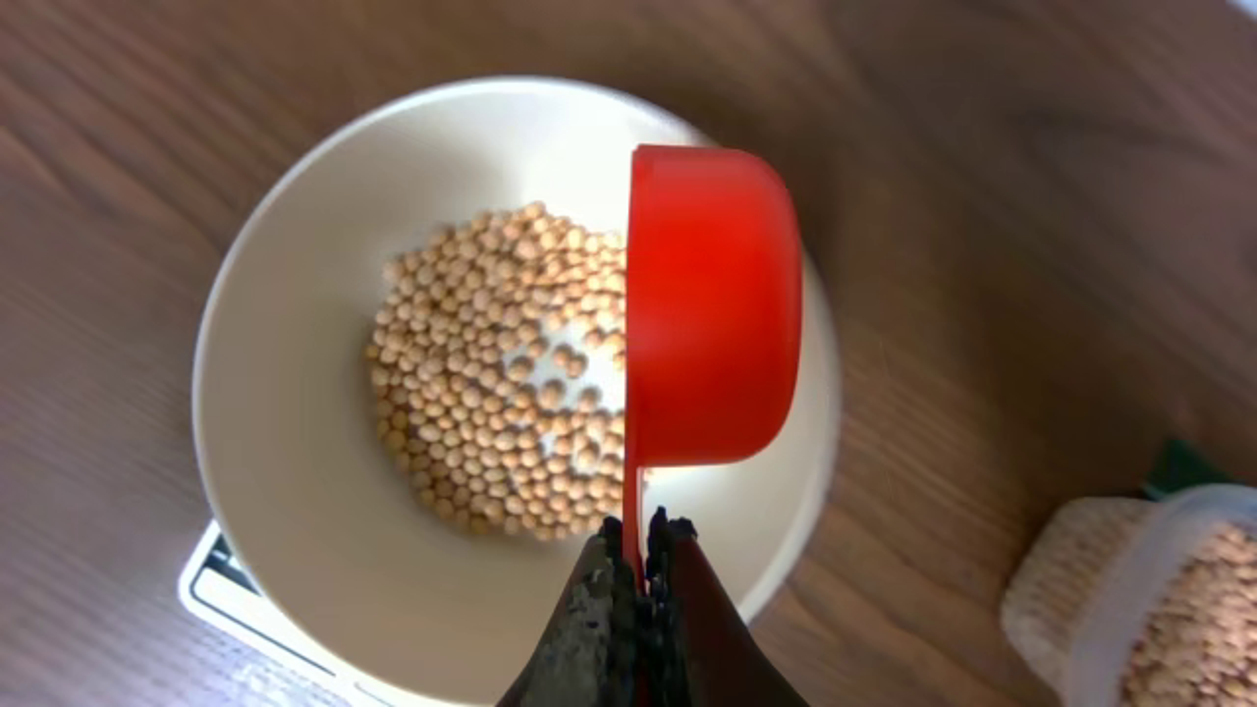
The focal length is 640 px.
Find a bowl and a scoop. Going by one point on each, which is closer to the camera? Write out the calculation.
Bowl: pixel (421, 599), depth ≈ 19.4 cm
Scoop: pixel (713, 277), depth ≈ 9.8 cm
Compare the depths: 9.8 < 19.4
Closer: scoop
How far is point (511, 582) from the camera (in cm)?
21.4
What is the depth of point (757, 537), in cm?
18.3
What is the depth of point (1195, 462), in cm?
29.7
